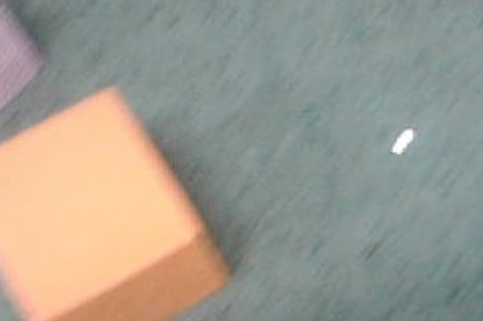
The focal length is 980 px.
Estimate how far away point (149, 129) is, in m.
0.384
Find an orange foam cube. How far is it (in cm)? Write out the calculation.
Pixel: (91, 231)
Edges: (1, 278), (176, 180)
Span in pixels = sqrt((176 - 1)^2 + (278 - 180)^2) = 201 px
Real span ≈ 6.2 cm
Distance = focal length * real span / span in pixels = 980 * 6.2 / 201 = 30.2 cm
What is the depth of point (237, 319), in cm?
36.0
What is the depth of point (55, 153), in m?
0.316
